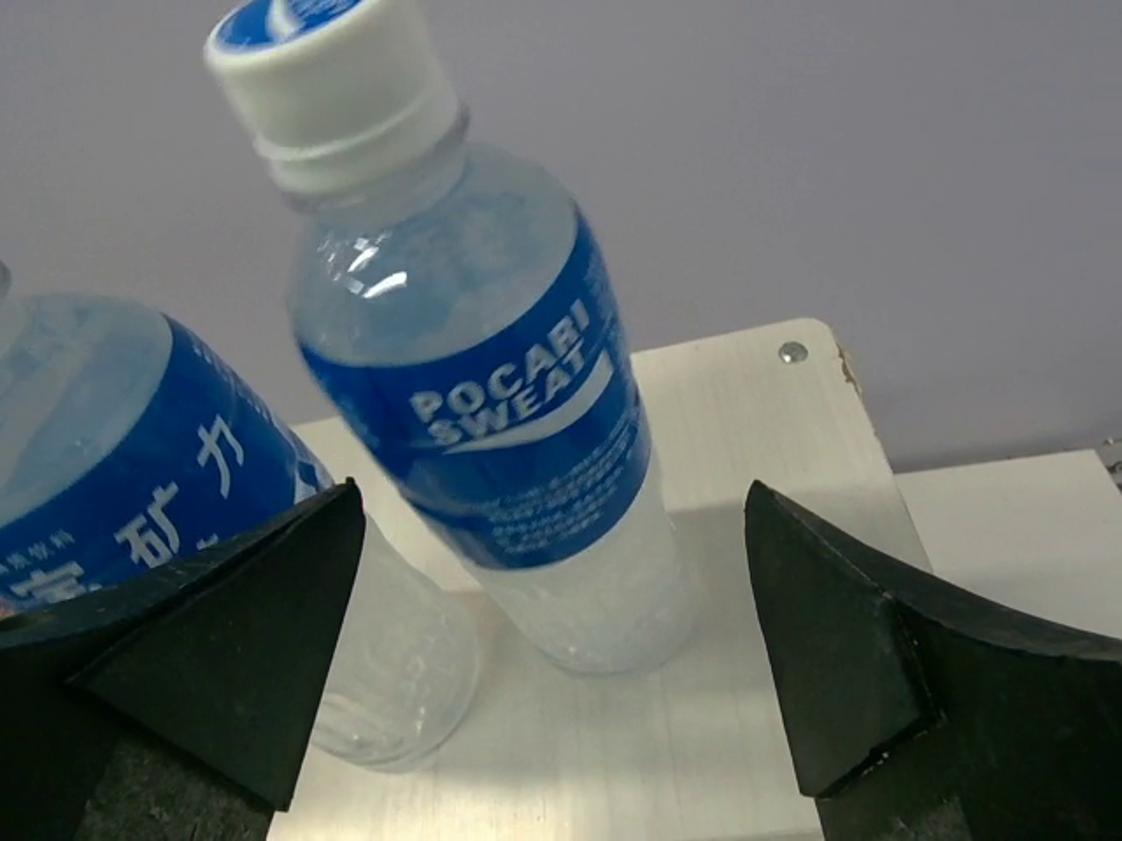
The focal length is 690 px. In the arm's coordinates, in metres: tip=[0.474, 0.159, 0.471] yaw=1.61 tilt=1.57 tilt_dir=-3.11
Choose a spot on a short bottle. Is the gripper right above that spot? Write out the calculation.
Short bottle: at (458, 328)
Where the gripper would land: (550, 502)
Offset right in the picture ≈ 0.000 m
Offset up in the picture ≈ 0.000 m
Picture right, in the arm's axes = (cos(yaw), sin(yaw)) = (cos(1.61), sin(1.61)) = (-0.039, 0.999)
Picture up, in the arm's axes = (-sin(yaw), cos(yaw)) = (-0.999, -0.039)
Move = offset right × picture right + offset up × picture up = 0.000 × (-0.039, 0.999) + 0.000 × (-0.999, -0.039) = (0.000, 0.000) m
Goal = tip + move = (0.474, 0.159) + (0.000, 0.000) = (0.474, 0.159) m
Length of the move = √(0.000² + 0.000²) = 0.000 m
Lined up (within 0.02 m)? 0.000 < 0.02, so yes
